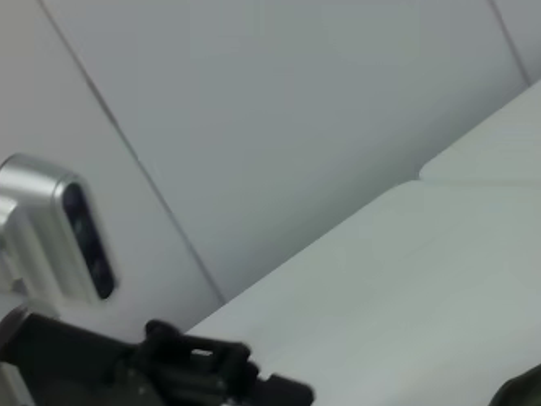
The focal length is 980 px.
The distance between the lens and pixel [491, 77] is 99.9 centimetres.
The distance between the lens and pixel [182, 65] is 89.6 centimetres.
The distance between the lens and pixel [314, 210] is 94.7 centimetres.
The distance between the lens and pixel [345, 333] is 67.9 centimetres.
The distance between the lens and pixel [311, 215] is 94.6 centimetres.
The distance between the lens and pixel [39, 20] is 84.9 centimetres.
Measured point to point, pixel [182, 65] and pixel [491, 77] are 32.3 centimetres apart.
